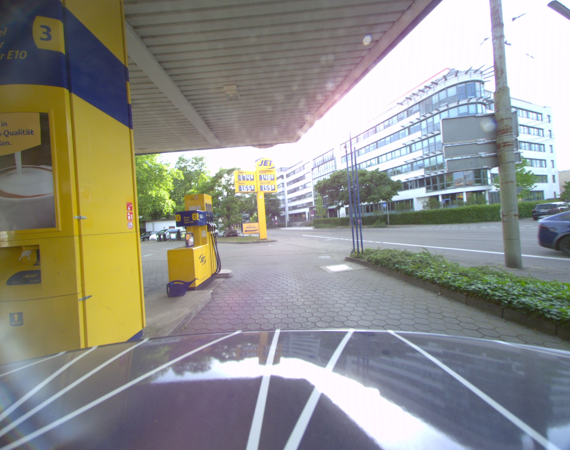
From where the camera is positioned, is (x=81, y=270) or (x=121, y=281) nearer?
(x=81, y=270)

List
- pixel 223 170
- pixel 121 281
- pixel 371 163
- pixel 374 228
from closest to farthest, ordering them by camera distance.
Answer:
1. pixel 121 281
2. pixel 223 170
3. pixel 374 228
4. pixel 371 163

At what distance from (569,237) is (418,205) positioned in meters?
33.5

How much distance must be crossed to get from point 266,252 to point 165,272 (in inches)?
363

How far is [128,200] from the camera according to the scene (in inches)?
103

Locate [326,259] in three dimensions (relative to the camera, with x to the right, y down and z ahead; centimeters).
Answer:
(193, 159, 1033)

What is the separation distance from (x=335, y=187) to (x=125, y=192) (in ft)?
124

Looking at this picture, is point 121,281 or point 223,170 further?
point 223,170

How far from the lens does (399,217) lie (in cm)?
3158

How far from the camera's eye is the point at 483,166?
6.37 meters

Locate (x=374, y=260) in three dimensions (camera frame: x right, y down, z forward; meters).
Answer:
(2.89, 1.14, 7.18)

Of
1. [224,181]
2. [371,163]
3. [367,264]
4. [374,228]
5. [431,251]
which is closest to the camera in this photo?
[367,264]

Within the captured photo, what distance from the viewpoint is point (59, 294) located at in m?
1.77

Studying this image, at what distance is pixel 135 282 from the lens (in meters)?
2.69

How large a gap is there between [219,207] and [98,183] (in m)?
23.2

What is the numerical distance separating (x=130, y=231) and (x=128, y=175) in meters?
0.69

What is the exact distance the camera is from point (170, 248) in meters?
19.1

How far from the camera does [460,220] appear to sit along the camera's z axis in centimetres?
2525

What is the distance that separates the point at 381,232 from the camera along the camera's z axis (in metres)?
23.2

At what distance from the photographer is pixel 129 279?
260cm

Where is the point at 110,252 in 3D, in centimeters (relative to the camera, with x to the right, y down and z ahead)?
(-188, 29, 231)

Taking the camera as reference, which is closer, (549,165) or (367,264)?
(367,264)

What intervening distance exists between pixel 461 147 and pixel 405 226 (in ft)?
77.4
